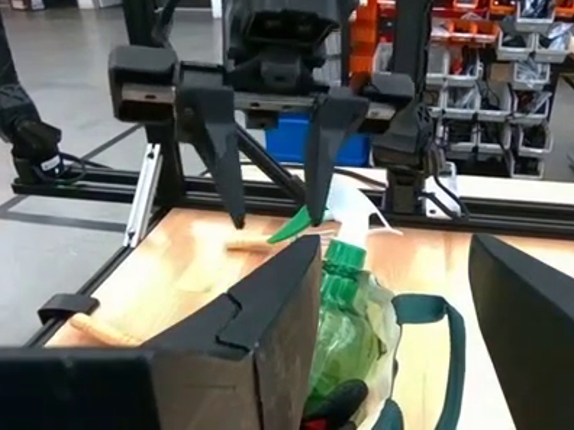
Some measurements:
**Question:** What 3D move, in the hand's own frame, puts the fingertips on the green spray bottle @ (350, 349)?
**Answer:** 0.9 centimeters left, then 15.8 centimeters down, then 14.6 centimeters forward

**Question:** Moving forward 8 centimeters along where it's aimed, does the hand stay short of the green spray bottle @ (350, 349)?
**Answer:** yes

